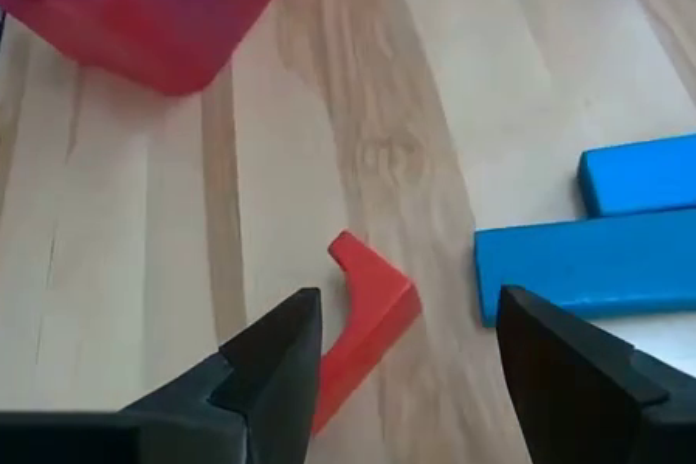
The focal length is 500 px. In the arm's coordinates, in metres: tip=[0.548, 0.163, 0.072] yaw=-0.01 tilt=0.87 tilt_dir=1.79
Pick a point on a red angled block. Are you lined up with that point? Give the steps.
Red angled block: at (385, 300)
Spot straight below the gripper: (443, 368)
Offset right in the picture ≈ -0.012 m
Offset up in the picture ≈ 0.015 m
Picture right, in the arm's axes = (cos(yaw), sin(yaw)) = (cos(-0.01), sin(-0.01)) = (1.000, -0.010)
Picture up, in the arm's axes = (-sin(yaw), cos(yaw)) = (0.010, 1.000)
Move = offset right · picture right + offset up · picture up = -0.012 · (1.000, -0.010) + 0.015 · (0.010, 1.000) = (-0.012, 0.015) m
Goal = tip + move = (0.548, 0.163) + (-0.012, 0.015) = (0.536, 0.178) m
Length of the move = √((-0.012)² + 0.015²) = 0.019 m
Lined up (within 0.02 m)? 0.019 < 0.02, so yes
